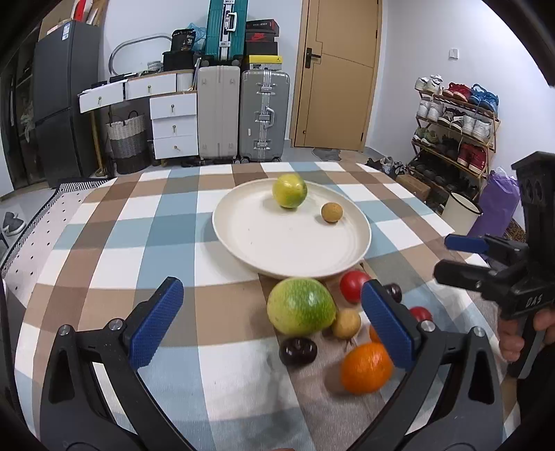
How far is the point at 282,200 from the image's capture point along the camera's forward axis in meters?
0.292

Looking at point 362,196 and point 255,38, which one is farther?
point 255,38

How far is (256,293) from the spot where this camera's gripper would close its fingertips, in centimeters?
7.6

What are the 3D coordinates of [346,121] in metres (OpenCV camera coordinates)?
(0.810, -1.038, 2.041)

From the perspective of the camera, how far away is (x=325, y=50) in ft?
5.055

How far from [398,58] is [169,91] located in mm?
2125

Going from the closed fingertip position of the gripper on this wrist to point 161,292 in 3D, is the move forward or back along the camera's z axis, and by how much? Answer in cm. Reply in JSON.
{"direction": "back", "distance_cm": 4.3}

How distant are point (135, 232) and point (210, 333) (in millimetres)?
177

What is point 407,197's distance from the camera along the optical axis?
400 mm

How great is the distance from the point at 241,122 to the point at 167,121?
538 mm

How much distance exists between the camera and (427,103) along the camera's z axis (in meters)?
1.062

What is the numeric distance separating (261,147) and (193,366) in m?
1.523

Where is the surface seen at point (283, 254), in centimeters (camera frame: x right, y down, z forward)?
(1.3, 4.2, 23.6)

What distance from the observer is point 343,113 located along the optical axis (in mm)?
1980

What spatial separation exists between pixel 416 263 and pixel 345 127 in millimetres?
2208

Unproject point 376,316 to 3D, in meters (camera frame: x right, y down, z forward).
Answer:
(0.051, 0.048, 0.087)

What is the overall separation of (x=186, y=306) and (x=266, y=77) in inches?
57.75

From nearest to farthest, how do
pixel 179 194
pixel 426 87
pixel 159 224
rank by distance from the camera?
pixel 159 224, pixel 179 194, pixel 426 87

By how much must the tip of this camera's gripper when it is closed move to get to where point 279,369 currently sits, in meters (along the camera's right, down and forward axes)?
(0.006, 0.082, 0.004)

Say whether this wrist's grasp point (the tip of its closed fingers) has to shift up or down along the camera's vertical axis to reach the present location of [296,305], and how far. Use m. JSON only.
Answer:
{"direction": "down", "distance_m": 0.026}

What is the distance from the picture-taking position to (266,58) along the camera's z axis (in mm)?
1244

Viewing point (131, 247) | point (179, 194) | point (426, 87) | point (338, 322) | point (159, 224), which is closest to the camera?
point (338, 322)

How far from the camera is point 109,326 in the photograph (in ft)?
0.187

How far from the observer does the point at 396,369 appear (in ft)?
0.412

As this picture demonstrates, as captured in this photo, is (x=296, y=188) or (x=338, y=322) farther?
(x=296, y=188)

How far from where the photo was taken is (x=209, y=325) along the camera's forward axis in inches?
6.32
